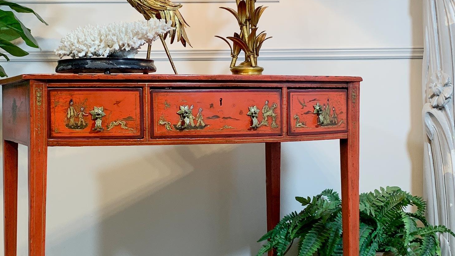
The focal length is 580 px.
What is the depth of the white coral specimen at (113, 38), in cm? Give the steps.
Endpoints: (60, 41), (172, 29)
True size ≈ 30.3 cm
Size in the image = √((172 − 60)² + (41 − 29)²) = 113 px
Depth = focal length × true size ÷ size in the image = 580 × 30.3 ÷ 113 = 155.5 cm
